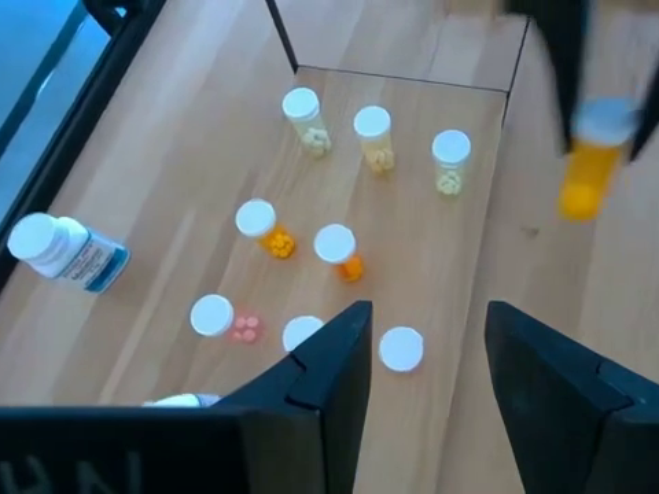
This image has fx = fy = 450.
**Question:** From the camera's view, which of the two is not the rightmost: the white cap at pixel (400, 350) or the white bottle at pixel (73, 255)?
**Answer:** the white bottle

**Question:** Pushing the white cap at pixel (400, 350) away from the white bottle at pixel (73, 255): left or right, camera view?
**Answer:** right

